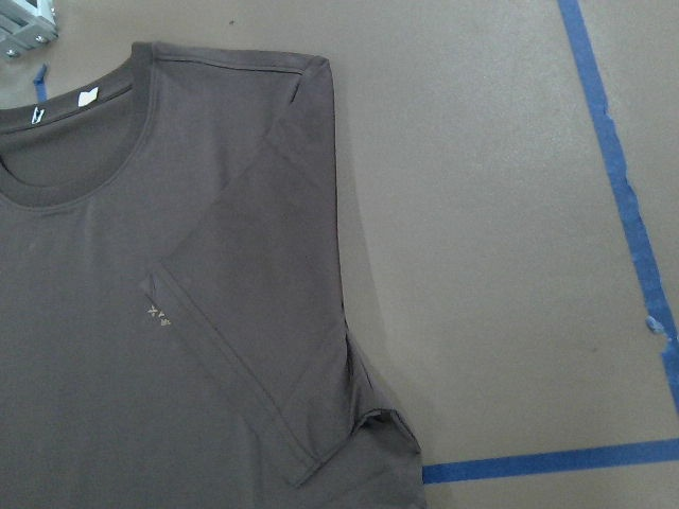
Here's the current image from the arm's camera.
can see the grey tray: N
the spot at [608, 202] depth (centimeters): 26.2
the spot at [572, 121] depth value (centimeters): 27.4
